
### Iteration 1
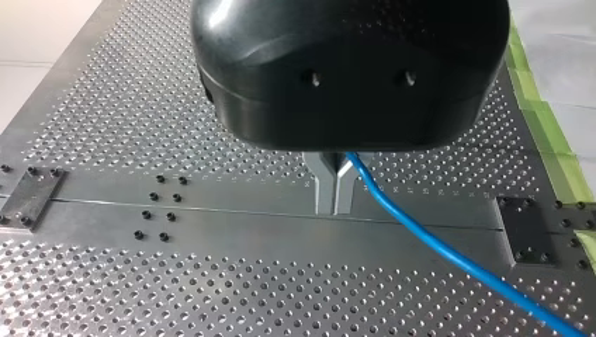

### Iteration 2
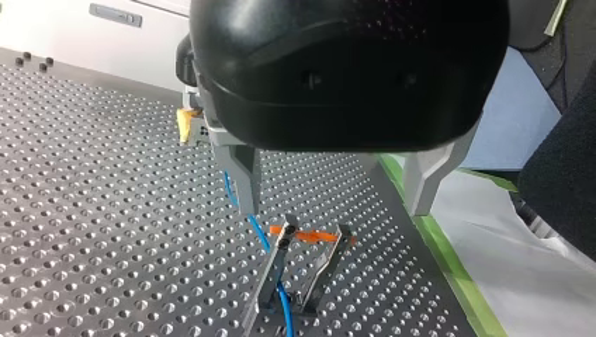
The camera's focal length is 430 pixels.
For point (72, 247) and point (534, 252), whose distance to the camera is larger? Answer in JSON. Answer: {"answer": "point (534, 252)"}
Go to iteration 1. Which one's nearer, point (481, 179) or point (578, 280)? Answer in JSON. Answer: {"answer": "point (578, 280)"}
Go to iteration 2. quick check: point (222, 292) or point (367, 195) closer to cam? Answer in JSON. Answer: {"answer": "point (222, 292)"}
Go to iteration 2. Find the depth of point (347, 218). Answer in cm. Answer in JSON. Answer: {"answer_cm": 52.9}
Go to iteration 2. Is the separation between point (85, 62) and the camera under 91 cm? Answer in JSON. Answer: {"answer": true}
